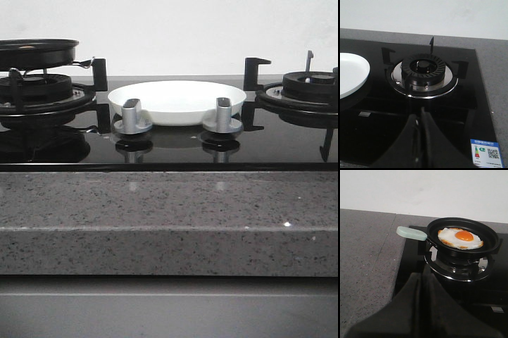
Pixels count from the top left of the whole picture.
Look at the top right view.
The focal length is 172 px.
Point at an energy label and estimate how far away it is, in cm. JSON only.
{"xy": [486, 152], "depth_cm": 28.2}
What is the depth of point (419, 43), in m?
0.60
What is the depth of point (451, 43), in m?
0.60
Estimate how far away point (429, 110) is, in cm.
35.0
